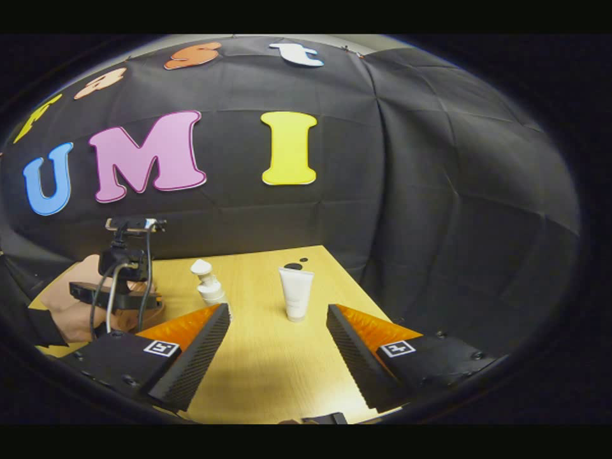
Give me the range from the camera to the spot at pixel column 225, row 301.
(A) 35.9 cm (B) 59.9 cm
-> (A)
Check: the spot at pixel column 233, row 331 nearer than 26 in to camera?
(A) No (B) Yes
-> (B)
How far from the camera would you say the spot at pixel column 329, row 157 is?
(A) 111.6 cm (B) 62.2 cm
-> (B)
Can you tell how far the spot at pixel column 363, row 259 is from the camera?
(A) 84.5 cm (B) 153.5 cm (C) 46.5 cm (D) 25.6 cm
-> (A)
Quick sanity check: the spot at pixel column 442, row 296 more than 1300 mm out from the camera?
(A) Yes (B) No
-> (B)
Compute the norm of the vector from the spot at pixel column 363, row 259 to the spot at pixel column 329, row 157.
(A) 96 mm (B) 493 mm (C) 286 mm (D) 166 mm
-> (B)
